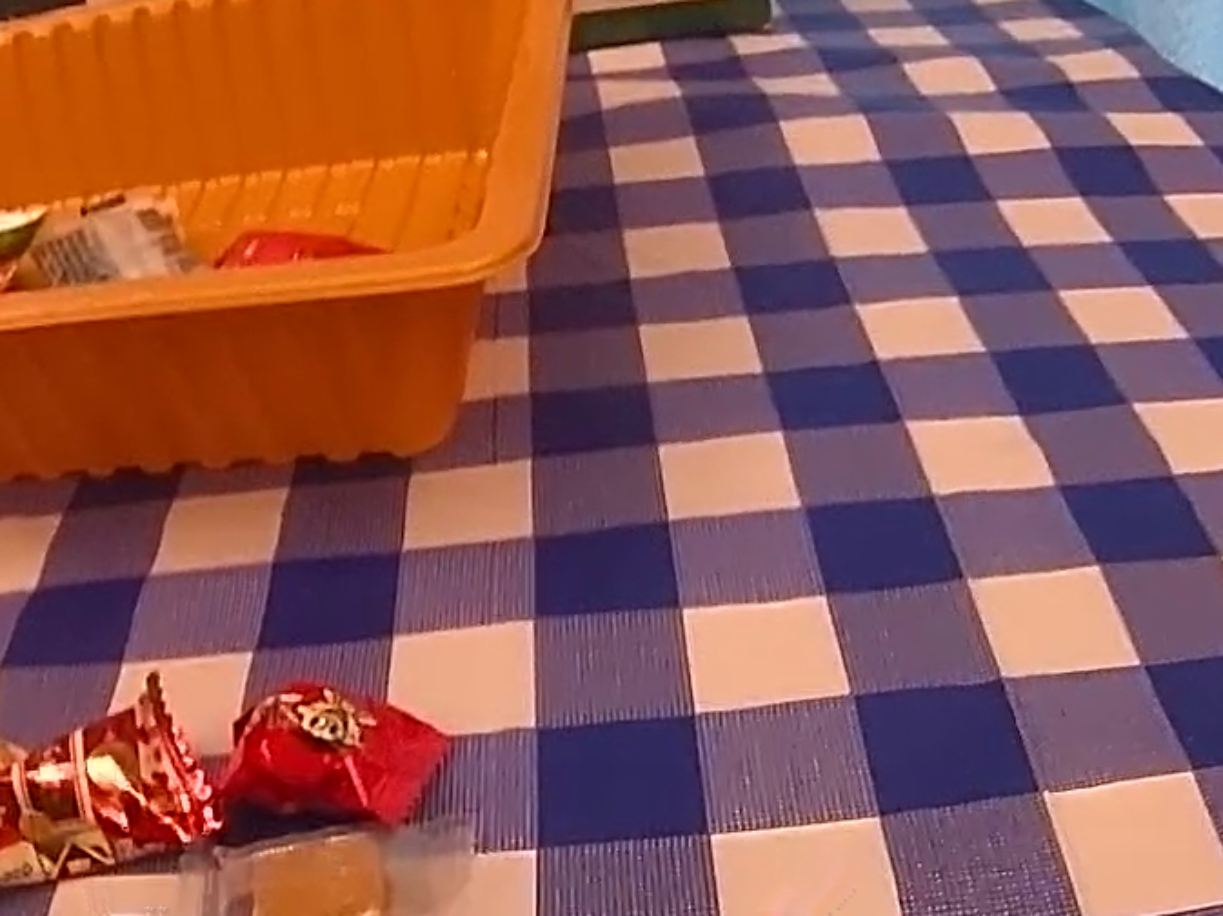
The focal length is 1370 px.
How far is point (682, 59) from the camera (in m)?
0.48
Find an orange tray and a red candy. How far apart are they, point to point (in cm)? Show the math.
Orange tray: pixel (387, 97), depth ≈ 41.3 cm
Red candy: pixel (306, 746), depth ≈ 22.1 cm
Offset across the image ≈ 18.8 cm
Depth offset = 41.3 - 22.1 = 19.2 cm
Straight-line distance = √(offset across the image² + depth offset²) = √(18.8² + 19.2²) = 26.9 cm
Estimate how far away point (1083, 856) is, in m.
0.20
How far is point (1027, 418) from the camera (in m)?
0.28
